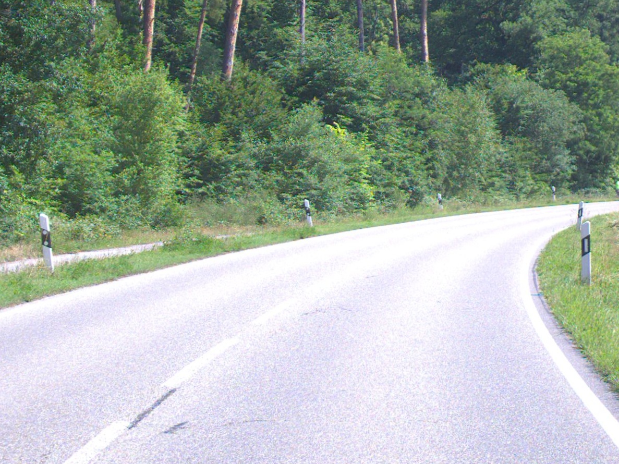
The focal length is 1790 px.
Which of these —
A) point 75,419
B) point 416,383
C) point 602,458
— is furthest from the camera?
point 416,383

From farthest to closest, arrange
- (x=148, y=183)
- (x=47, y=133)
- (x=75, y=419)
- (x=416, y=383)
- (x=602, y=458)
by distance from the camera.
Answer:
(x=148, y=183)
(x=47, y=133)
(x=416, y=383)
(x=75, y=419)
(x=602, y=458)

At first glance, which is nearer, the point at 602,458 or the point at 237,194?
the point at 602,458

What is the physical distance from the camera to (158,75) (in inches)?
2418

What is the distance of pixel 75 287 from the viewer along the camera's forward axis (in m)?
23.7

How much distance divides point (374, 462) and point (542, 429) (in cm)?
182

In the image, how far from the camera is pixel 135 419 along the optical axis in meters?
11.2

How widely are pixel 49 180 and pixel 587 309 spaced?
3001 centimetres

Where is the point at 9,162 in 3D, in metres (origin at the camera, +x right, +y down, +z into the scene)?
(-7.35, -1.70, 43.87)

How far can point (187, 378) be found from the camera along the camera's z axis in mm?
13539

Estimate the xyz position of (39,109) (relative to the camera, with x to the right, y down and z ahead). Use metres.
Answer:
(-6.94, -3.12, 46.12)

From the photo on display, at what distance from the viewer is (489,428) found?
36.4 feet

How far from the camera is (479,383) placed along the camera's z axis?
13455 millimetres

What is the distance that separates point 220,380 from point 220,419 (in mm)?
2089

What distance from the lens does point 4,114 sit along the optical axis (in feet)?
139

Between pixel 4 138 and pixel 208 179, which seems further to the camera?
pixel 208 179

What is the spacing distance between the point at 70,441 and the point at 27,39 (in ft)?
115

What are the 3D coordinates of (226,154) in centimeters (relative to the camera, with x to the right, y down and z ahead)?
(-355, -327, 7614)

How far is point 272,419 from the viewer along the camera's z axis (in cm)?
1137

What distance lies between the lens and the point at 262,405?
476 inches

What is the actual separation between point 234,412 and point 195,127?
59.1m

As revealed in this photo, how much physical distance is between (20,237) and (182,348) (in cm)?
2821

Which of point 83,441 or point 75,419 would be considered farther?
point 75,419
